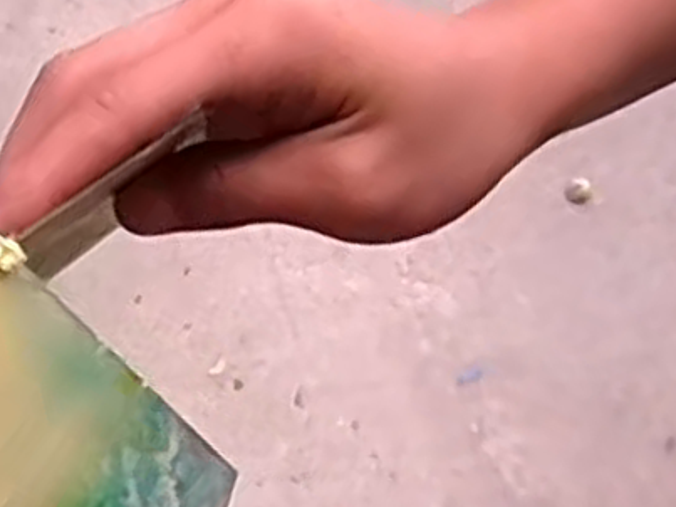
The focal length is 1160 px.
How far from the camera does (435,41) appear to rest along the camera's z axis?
27.6 cm

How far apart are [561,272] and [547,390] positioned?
0.110 meters

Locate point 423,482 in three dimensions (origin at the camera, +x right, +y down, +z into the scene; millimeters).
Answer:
(59, 157, 807)

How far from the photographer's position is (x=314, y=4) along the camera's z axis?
26.0 cm

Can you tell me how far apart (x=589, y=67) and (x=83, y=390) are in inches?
6.42

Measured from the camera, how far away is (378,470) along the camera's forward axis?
818 mm

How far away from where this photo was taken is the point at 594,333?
89.5 cm

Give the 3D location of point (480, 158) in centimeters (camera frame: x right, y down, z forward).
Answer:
(3.5, -2.3, 28.6)

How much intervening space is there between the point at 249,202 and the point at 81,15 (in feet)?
2.761

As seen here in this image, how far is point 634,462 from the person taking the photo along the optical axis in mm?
829

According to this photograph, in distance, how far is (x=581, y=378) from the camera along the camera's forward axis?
873 mm

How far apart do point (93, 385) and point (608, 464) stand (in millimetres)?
654

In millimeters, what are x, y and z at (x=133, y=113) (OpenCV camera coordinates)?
(-44, -30, 246)

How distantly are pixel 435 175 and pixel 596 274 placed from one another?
676 millimetres

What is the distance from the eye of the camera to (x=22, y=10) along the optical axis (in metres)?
1.062

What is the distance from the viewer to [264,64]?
25.4cm

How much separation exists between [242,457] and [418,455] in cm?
12.5

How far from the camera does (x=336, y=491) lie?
0.794m
